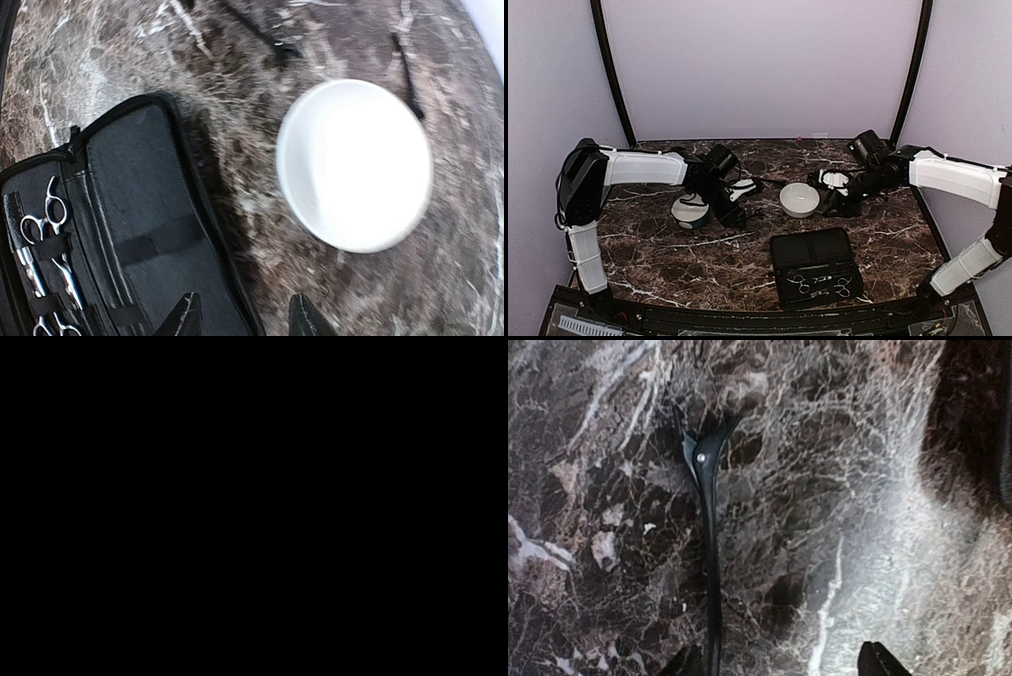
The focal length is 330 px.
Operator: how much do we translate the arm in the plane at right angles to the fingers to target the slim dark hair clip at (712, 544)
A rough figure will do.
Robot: 0.03 m to the left, then 0.02 m up
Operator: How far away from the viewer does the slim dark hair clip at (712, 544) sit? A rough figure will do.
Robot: About 0.12 m
